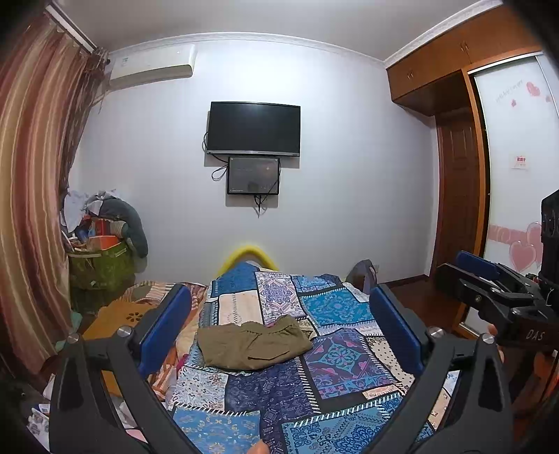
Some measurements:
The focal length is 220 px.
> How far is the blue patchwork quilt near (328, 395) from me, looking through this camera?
Somewhere near 0.3 m.
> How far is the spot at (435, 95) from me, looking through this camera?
Somewhere near 1.4 m.
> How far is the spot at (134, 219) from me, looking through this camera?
Somewhere near 1.4 m.
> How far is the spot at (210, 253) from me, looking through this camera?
Somewhere near 1.7 m.
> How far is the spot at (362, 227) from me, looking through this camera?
Somewhere near 1.9 m.
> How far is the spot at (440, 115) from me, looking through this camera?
Somewhere near 1.8 m.
